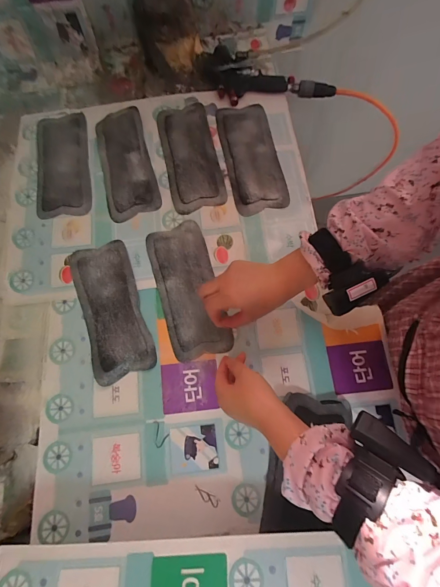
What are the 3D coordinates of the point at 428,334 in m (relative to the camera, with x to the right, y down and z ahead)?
(0.234, 0.046, 0.324)

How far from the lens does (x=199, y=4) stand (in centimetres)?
54.6

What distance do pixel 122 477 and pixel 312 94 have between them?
726 millimetres

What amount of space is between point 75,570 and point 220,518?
179mm

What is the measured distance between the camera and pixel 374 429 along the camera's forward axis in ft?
0.90

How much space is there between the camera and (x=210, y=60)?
54.5 cm

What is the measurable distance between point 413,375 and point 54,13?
0.82 meters

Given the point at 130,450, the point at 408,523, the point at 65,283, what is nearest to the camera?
the point at 408,523

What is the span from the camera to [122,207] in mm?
504

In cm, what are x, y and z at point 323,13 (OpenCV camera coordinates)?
(21.1, -57.0, 58.9)

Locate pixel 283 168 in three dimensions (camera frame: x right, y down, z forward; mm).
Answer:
(115, -226, 522)

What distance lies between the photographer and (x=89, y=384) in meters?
0.44

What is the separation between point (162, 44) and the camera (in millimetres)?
506

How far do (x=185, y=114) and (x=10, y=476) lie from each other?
633 millimetres

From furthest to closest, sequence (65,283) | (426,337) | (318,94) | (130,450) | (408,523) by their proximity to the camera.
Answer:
(318,94) > (65,283) > (130,450) > (426,337) > (408,523)

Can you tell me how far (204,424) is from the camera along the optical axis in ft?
1.41

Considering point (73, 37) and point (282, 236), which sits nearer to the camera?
point (282, 236)

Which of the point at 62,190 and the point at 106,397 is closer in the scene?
the point at 106,397

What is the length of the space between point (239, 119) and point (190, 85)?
0.12 m

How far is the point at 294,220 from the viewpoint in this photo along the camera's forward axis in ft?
1.64

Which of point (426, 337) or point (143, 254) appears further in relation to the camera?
point (143, 254)

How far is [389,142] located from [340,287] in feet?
2.29

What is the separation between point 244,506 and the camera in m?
0.40
